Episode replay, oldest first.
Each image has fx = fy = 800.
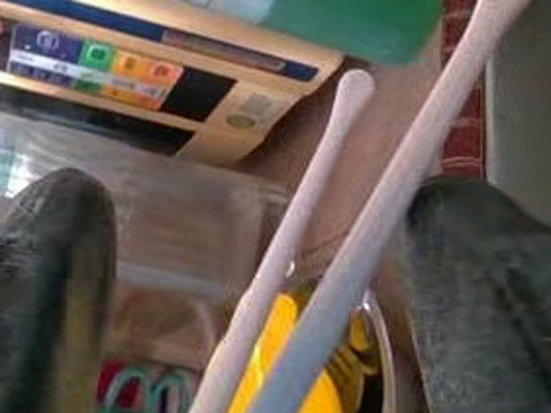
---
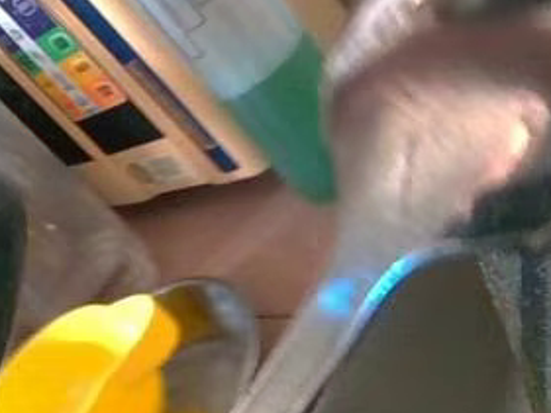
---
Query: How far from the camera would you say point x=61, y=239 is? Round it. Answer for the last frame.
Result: Approx. 45 cm
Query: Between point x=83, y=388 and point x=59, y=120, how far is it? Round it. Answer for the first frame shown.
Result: Approx. 48 cm
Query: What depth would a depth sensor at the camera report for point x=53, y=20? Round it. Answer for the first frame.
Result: Approx. 41 cm
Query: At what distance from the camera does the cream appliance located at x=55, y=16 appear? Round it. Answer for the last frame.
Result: Approx. 42 cm
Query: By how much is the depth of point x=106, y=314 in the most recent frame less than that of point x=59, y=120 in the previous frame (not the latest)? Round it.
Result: 16 cm
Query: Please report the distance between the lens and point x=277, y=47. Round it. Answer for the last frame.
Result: Approx. 38 cm
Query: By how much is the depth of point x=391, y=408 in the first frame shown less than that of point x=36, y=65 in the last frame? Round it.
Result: 16 cm
